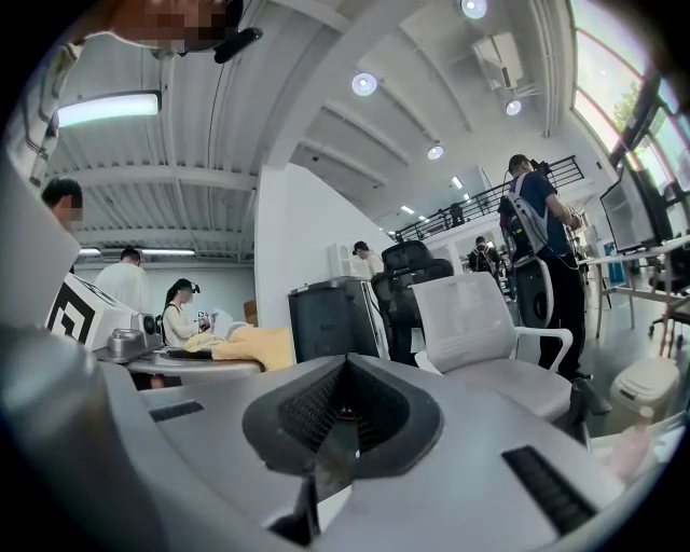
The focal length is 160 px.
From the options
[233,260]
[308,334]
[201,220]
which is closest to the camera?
[308,334]

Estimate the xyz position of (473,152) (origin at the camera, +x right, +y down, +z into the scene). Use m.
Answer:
(4.117, -3.964, 3.696)

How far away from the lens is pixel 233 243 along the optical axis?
3.21 meters

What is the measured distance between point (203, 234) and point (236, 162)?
6.236 feet

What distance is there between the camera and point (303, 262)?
2.39 meters

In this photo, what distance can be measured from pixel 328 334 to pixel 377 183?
277.76 inches

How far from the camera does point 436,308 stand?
697mm

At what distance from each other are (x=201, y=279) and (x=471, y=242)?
300.92 inches

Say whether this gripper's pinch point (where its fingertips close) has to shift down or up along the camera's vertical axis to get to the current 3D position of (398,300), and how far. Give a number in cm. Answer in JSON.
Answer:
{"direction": "down", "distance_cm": 9.7}

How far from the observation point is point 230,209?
2.25 m

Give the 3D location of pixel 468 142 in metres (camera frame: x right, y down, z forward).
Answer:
(3.981, -4.316, 3.669)

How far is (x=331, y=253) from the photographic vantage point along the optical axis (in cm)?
272.2

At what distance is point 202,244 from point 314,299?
136.76 inches

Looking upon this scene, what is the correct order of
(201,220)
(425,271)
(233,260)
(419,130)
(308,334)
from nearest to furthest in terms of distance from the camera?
(425,271)
(308,334)
(201,220)
(233,260)
(419,130)

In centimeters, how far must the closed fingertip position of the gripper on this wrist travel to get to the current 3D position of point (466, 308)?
82.0

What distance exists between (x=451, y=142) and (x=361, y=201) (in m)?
4.20

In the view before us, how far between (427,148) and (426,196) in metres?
1.90

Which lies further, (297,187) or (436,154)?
(436,154)

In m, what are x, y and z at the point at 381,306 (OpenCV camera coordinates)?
(0.239, 0.209, 1.080)

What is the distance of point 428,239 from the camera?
538.1cm

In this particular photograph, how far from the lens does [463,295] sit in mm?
701

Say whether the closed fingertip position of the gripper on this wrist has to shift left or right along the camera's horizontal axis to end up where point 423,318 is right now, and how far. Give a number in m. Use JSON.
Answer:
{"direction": "right", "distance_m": 0.353}

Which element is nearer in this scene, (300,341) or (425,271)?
(425,271)

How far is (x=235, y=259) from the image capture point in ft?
11.88

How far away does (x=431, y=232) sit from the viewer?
221.70 inches

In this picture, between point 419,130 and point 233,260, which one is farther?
point 419,130

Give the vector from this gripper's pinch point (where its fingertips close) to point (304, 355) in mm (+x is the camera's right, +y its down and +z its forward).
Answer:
(-320, 581, 1103)
